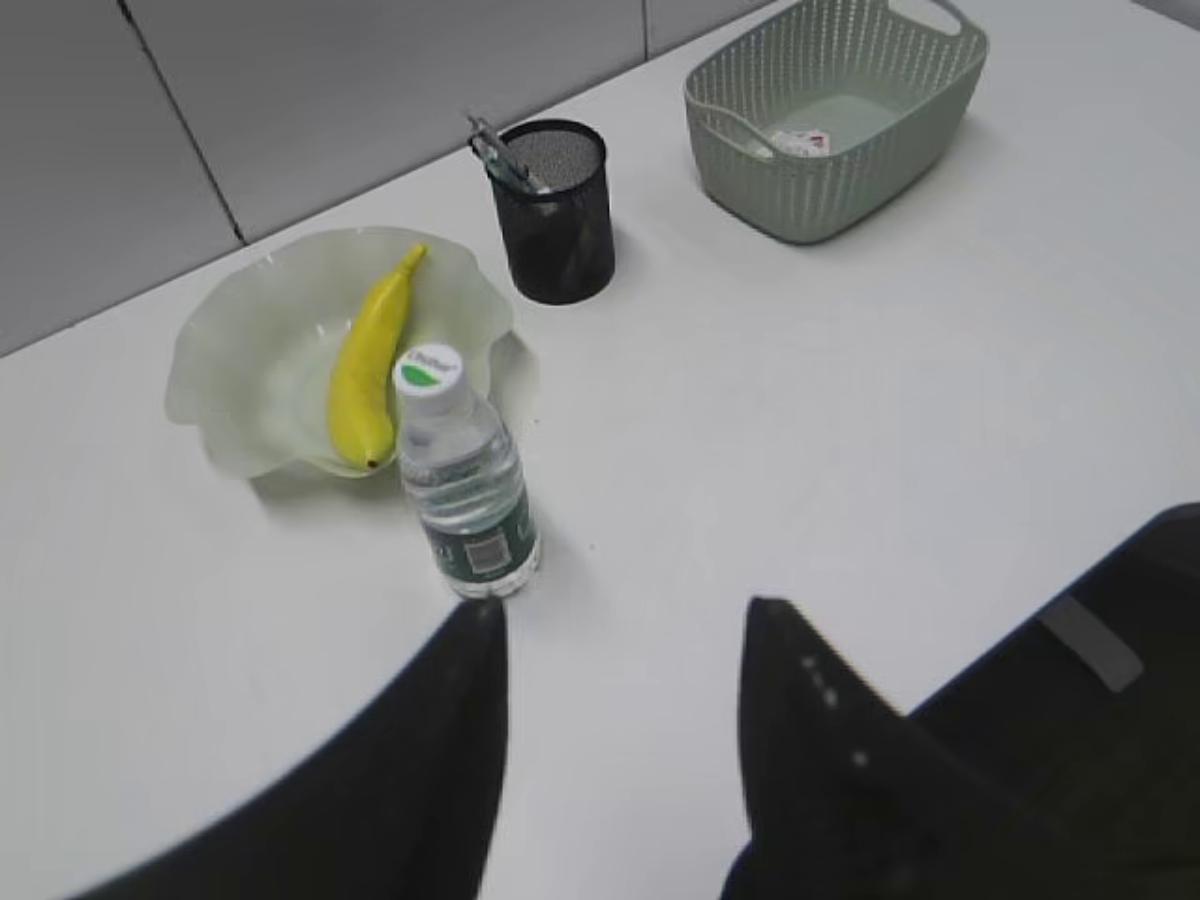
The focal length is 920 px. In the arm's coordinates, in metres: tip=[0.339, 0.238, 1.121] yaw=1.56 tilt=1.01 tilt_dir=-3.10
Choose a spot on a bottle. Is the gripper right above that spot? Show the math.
Bottle: at (465, 477)
Spot straight below the gripper: below the picture
Offset right in the picture ≈ -0.084 m
Offset up in the picture ≈ 0.184 m
Picture right, in the arm's axes = (cos(yaw), sin(yaw)) = (cos(1.56), sin(1.56)) = (0.011, 1.000)
Picture up, in the arm's axes = (-sin(yaw), cos(yaw)) = (-1.000, 0.011)
Move = offset right * picture right + offset up * picture up = -0.084 * (0.011, 1.000) + 0.184 * (-1.000, 0.011) = (-0.185, -0.082) m
Goal = tip + move = (0.339, 0.238) + (-0.185, -0.082) = (0.154, 0.156) m
Distance to move = sqrt((-0.185)^2 + (-0.082)^2) = 0.202 m
Lined up (within 0.02 m)? 0.202 >= 0.02, so no
